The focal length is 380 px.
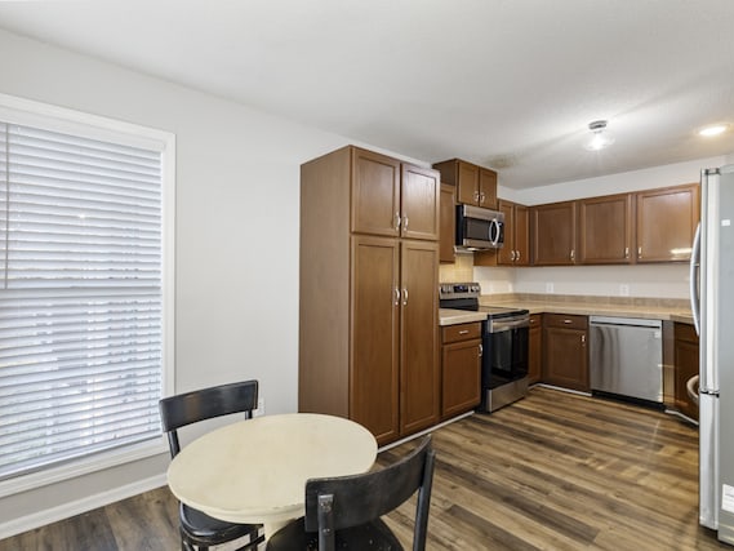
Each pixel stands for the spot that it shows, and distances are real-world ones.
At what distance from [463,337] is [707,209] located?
201 centimetres

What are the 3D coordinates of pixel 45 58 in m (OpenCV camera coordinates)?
(-1.73, -1.17, 2.06)

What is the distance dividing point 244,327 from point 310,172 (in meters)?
1.28

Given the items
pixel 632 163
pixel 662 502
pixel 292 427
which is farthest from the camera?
pixel 632 163

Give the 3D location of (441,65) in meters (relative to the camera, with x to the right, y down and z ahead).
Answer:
(0.44, -1.22, 2.20)

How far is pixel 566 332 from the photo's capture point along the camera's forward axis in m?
4.33

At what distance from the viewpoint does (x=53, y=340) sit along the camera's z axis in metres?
2.09

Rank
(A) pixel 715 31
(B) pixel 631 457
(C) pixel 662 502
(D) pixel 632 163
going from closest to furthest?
(A) pixel 715 31
(C) pixel 662 502
(B) pixel 631 457
(D) pixel 632 163

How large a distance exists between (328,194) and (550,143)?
2165 mm

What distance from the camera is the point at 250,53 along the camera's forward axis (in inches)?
83.5

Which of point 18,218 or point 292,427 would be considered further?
point 18,218

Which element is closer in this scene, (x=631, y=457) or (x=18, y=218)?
(x=18, y=218)

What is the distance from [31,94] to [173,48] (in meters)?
0.77

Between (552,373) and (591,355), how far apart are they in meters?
0.51

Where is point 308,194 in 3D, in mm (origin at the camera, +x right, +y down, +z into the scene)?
(-457, -640, 2997)

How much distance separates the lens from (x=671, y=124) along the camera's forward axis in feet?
9.84

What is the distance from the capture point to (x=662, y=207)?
3.96m

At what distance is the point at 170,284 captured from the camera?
8.03ft

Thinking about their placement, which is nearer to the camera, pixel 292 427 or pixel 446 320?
pixel 292 427

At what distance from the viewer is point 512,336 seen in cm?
395

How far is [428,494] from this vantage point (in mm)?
1103

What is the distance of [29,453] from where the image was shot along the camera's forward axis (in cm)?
202

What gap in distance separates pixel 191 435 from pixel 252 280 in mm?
1110
